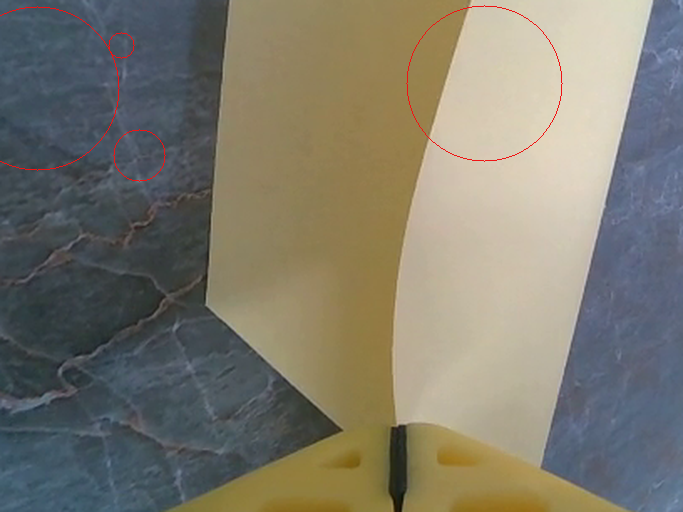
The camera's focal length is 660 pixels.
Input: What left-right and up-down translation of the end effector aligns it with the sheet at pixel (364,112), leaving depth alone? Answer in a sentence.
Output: Lining the jaws up with the sheet at pixel (364,112) requires a translation of 6 millimeters left and 38 millimeters up.
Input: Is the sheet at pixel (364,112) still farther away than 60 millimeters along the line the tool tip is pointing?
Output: no
